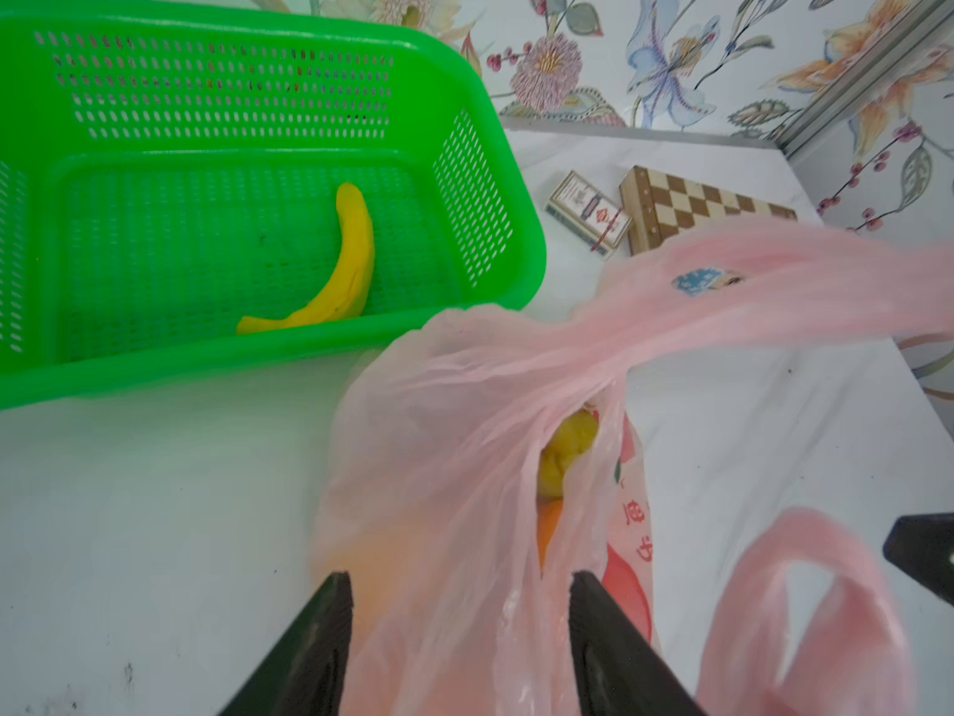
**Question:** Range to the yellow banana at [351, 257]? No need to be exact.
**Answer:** It's roughly 33 cm from the lens.

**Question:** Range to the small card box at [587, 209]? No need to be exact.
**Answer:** It's roughly 45 cm from the lens.

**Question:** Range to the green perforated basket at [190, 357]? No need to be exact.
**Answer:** It's roughly 21 cm from the lens.

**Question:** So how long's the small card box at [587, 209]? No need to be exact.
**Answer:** I make the small card box at [587, 209] about 9 cm.

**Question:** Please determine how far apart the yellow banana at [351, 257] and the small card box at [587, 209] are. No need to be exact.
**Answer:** That's roughly 27 cm.

